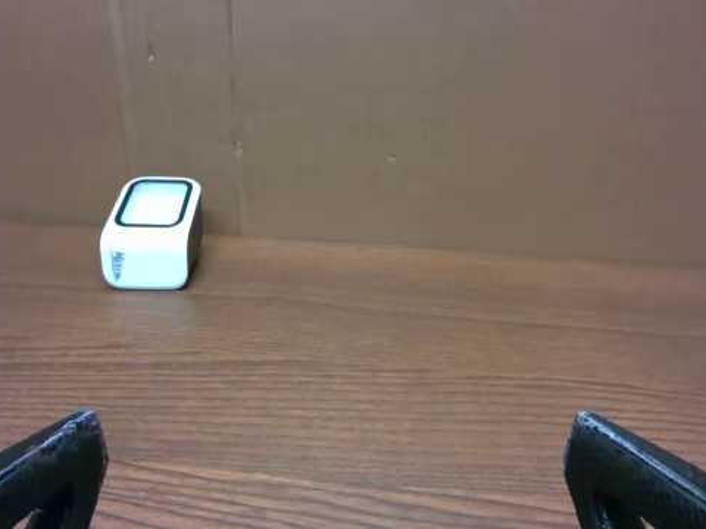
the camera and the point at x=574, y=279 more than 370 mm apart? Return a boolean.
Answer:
true
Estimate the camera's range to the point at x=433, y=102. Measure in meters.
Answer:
It's roughly 0.55 m from the lens.
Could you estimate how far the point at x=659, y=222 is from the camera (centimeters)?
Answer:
The depth is 60 cm.
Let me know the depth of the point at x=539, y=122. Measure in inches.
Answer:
Around 22 in.
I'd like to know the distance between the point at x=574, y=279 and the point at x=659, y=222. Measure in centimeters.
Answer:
About 14 cm.
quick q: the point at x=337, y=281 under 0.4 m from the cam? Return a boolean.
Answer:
false
